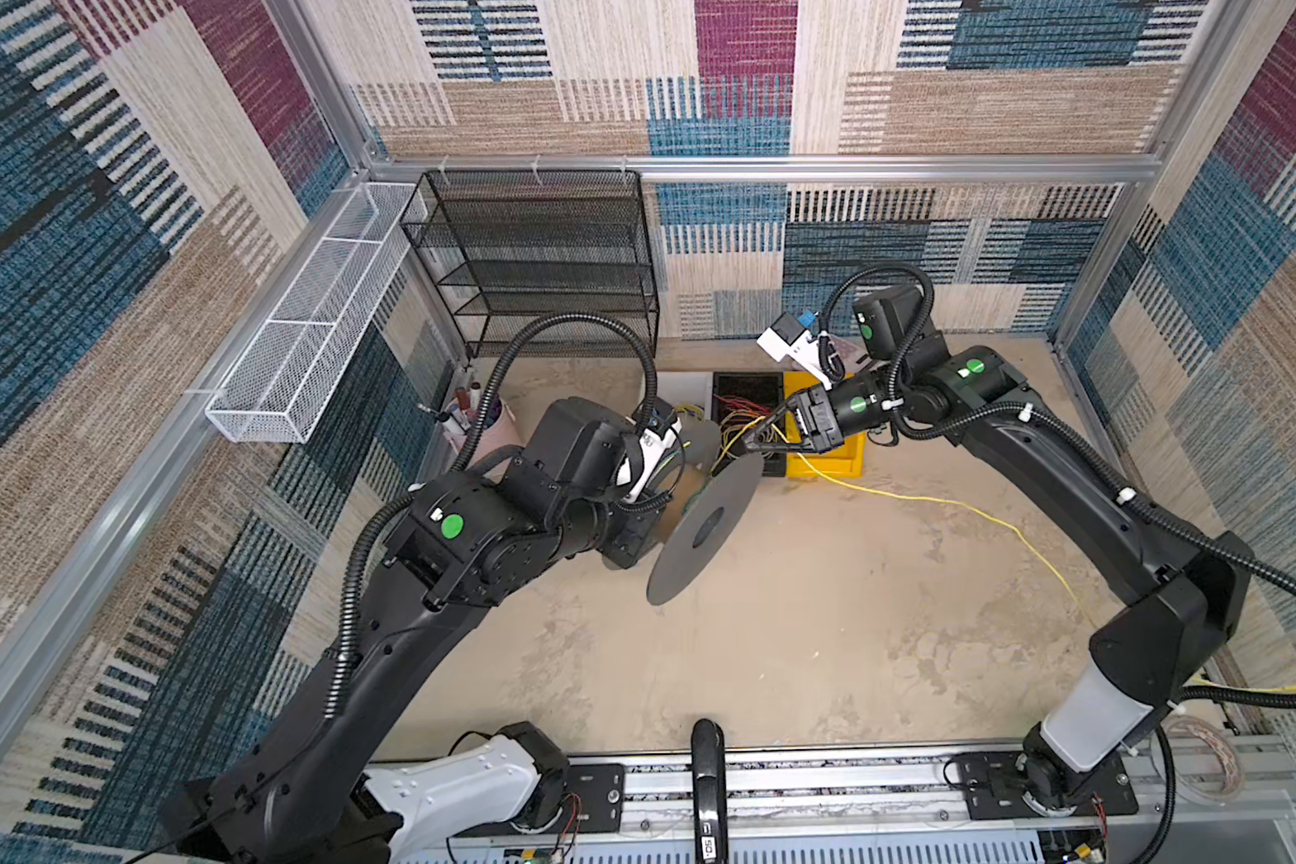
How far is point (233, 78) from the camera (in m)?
0.717
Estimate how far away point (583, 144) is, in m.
0.954
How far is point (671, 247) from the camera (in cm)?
111.5
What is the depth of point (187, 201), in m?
0.652
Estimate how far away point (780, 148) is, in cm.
97.5
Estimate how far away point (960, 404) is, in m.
0.540
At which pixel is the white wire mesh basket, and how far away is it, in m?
(284, 382), 0.718 m
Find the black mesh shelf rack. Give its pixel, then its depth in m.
(497, 243), 1.085 m
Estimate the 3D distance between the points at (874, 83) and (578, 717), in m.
0.954
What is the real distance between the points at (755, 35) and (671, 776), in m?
0.964
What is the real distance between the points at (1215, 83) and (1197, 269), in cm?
25.5
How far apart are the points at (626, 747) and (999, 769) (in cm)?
45.6
